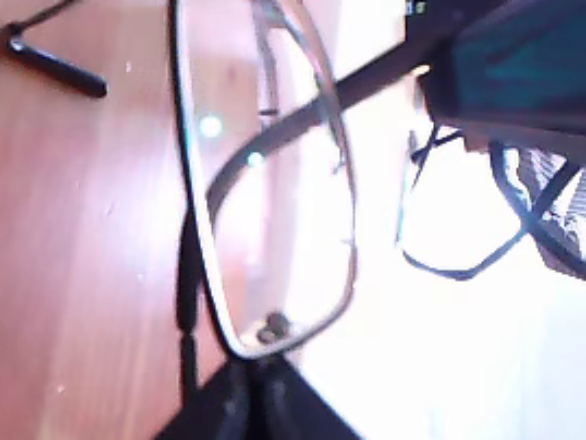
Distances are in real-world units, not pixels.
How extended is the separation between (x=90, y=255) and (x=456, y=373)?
338mm

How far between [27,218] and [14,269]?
0.041 ft

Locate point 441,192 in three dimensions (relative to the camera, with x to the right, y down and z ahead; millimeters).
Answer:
(81, -15, 551)

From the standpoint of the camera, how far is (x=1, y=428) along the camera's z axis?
0.690 ft

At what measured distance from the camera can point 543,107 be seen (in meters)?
0.151

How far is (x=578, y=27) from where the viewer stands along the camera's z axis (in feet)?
0.502

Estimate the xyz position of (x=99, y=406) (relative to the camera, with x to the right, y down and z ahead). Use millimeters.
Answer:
(-49, 47, 246)

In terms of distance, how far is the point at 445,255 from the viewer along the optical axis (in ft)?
1.805

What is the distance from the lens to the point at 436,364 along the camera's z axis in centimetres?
50.8

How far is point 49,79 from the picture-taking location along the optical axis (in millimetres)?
236

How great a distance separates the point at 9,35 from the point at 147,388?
4.04 inches

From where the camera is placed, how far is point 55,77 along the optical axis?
239 millimetres

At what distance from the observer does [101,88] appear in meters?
0.257

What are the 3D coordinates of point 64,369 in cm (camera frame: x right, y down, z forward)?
(-5.4, 3.6, 23.3)

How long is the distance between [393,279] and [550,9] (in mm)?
305

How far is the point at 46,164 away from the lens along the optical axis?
0.764 feet

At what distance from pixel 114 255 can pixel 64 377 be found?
3.8 cm
